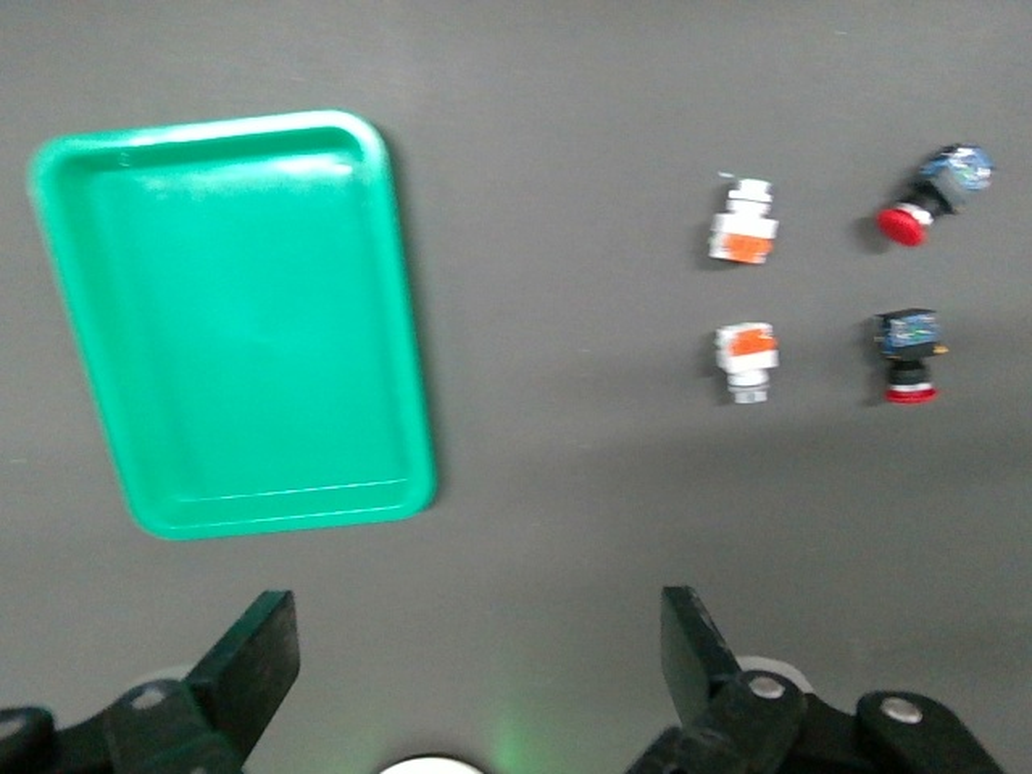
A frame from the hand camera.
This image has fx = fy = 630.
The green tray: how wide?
roughly 26.9 cm
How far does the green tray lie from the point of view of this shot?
roughly 52.1 cm
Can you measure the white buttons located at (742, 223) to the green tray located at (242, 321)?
roughly 41.2 cm
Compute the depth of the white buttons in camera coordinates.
roughly 48.2 cm
